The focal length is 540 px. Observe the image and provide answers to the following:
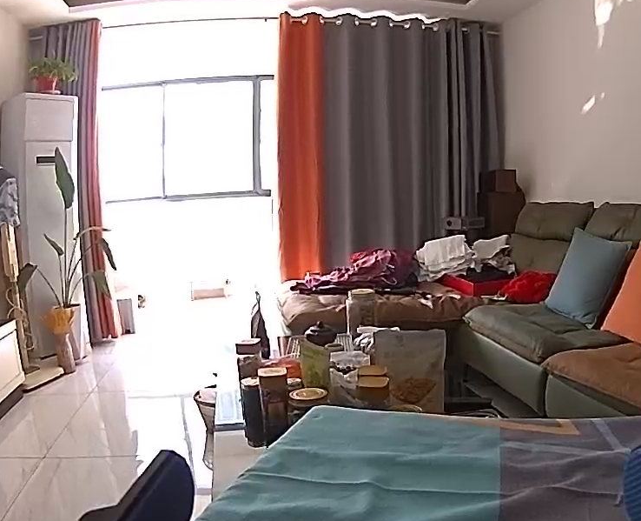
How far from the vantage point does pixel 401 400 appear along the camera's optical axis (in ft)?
3.661

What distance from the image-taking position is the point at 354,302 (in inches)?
74.22

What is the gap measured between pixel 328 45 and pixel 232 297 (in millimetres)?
2027

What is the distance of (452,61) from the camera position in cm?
366.8

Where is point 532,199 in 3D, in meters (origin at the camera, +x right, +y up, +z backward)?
(1.403, 0.423, -3.360)

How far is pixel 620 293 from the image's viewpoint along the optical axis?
1804 mm

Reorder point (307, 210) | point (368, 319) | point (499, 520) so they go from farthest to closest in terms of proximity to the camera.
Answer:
point (307, 210)
point (368, 319)
point (499, 520)

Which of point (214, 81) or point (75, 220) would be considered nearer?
point (75, 220)

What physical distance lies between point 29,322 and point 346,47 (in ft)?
9.020

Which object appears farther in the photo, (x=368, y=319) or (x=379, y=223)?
(x=379, y=223)

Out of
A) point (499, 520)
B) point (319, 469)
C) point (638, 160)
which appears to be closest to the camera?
point (499, 520)

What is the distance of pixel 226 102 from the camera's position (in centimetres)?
389.5

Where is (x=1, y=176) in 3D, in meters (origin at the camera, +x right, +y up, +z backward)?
(-1.864, 0.505, -2.669)

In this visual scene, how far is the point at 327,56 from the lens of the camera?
3.589 m

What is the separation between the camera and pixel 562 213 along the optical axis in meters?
2.629

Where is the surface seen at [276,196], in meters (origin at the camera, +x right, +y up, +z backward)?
(-0.303, 0.437, -3.635)

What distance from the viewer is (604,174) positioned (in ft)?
8.373

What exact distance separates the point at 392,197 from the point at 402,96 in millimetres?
725

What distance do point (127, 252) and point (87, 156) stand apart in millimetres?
857

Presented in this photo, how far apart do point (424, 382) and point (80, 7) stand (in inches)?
133.09

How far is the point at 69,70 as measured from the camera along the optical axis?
3167 mm

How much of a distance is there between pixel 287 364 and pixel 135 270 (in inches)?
114.34

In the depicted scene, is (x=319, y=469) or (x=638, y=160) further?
(x=638, y=160)
